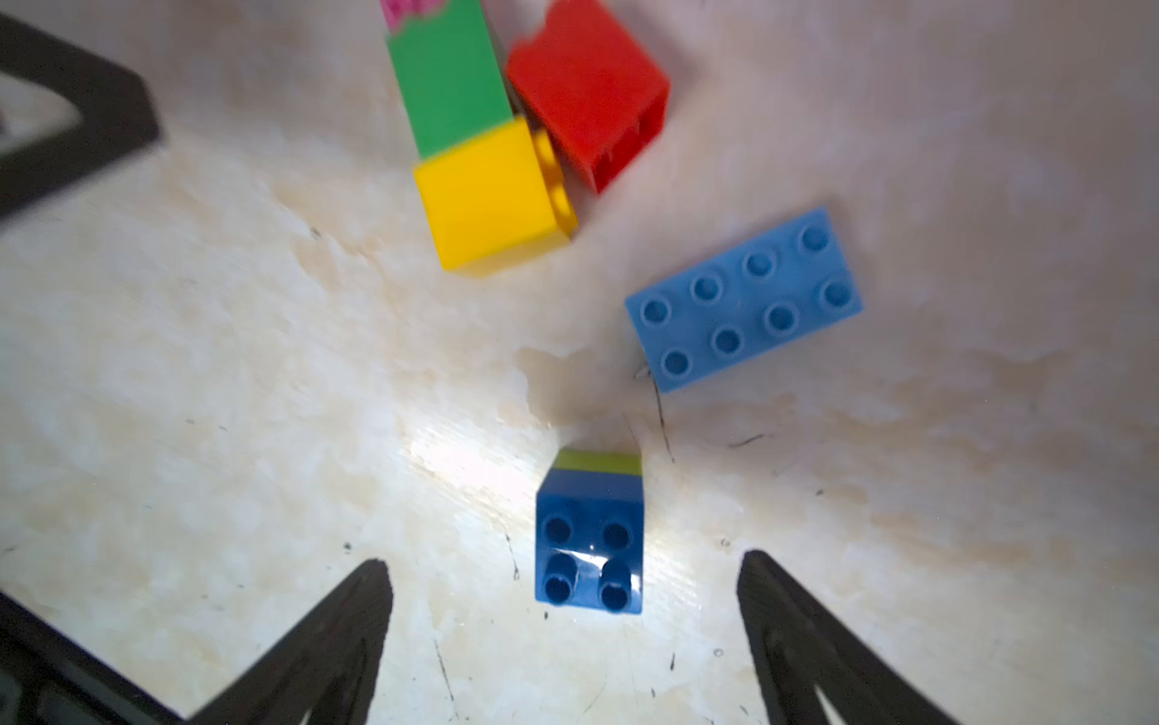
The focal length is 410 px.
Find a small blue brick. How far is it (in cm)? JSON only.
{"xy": [770, 290], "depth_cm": 12.3}
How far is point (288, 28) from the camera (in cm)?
16.6
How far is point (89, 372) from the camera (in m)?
0.194
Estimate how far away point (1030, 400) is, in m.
0.130
